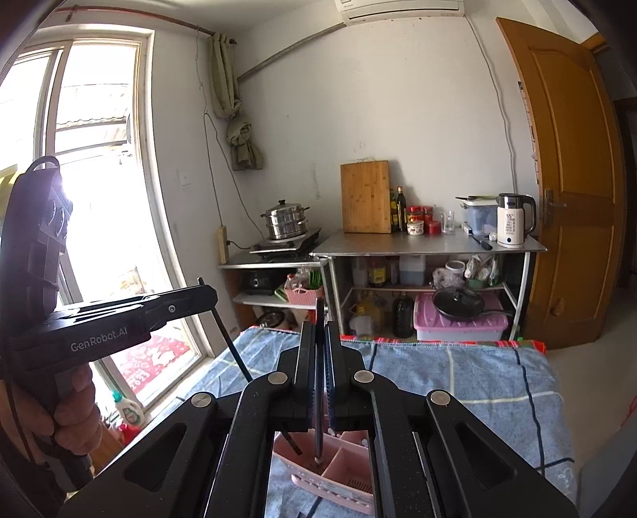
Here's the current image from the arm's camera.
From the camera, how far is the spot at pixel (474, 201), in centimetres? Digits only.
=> 102.2
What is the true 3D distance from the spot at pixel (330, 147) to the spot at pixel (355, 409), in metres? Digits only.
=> 1.580
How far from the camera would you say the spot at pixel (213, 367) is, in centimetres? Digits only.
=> 52.6
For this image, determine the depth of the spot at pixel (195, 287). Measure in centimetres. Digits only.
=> 15.2
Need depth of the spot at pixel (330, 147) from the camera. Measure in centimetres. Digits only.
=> 142.5
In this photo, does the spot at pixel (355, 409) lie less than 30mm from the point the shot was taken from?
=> No
